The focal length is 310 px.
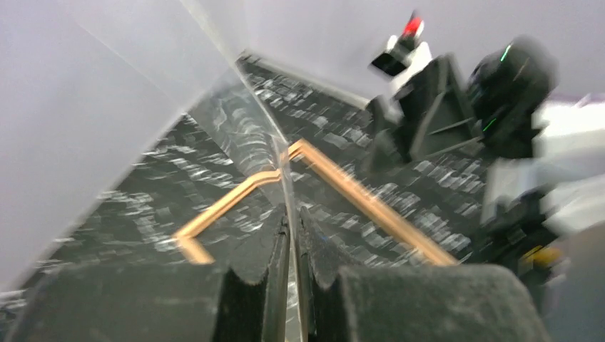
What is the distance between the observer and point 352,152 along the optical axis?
0.72 m

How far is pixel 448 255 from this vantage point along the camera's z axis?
0.59 meters

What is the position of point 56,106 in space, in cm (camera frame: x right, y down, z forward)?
(-35.8, -10.1, 45.2)

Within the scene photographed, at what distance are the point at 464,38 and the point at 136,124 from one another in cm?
70.0

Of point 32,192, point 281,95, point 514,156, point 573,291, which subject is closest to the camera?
point 514,156

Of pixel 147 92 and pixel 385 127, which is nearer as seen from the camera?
pixel 385 127

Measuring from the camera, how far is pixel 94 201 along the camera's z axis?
1.910 feet

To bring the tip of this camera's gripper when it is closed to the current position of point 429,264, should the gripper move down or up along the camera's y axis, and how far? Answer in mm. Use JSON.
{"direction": "down", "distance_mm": 153}

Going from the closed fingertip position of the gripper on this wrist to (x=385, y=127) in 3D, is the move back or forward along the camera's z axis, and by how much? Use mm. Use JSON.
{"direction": "forward", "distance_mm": 252}

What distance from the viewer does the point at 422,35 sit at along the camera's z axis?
679mm

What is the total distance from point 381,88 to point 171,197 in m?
0.59

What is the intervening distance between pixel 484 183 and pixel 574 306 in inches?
10.55

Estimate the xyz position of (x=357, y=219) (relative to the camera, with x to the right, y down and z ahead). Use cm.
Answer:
(12.2, 9.2, 62.4)

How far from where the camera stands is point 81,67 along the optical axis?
1.530 ft

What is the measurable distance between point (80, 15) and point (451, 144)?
526 millimetres

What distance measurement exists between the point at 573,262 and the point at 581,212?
7.26 inches

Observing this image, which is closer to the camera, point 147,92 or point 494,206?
point 147,92

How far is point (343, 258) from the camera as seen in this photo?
8.2 centimetres

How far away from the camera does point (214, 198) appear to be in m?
0.64

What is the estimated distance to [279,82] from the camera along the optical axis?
836mm

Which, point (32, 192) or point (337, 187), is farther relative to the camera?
point (337, 187)

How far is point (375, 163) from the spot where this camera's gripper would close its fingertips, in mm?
259

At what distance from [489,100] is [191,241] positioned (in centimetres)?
53.2

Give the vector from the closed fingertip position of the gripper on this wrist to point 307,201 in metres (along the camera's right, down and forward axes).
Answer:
(0.025, 0.039, 0.494)

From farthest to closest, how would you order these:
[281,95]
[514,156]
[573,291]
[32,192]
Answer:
1. [281,95]
2. [573,291]
3. [32,192]
4. [514,156]

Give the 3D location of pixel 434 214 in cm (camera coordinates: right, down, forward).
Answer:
(28.6, 8.5, 63.7)

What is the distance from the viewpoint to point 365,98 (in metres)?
0.81
